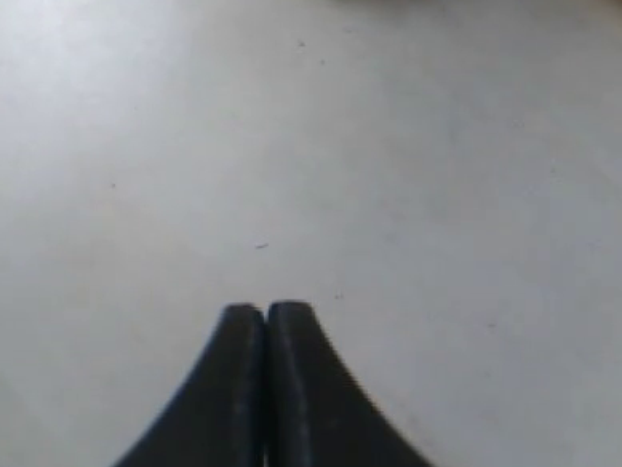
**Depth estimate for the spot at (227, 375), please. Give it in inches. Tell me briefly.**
Measured from the camera, the spot at (227, 375) is 3.7 inches away.

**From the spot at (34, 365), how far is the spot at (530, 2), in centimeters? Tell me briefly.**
Measured point to point, the spot at (34, 365) and the spot at (530, 2) are 27.0 centimeters apart.

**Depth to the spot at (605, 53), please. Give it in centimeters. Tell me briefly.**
Relative to the camera, the spot at (605, 53) sits at a depth of 33.2 centimeters.

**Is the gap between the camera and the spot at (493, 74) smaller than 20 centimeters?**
no

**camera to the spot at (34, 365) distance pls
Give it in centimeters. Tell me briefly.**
The camera is separated from the spot at (34, 365) by 35.3 centimeters.

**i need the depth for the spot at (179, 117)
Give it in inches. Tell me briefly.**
The range from the camera to the spot at (179, 117) is 14.4 inches.

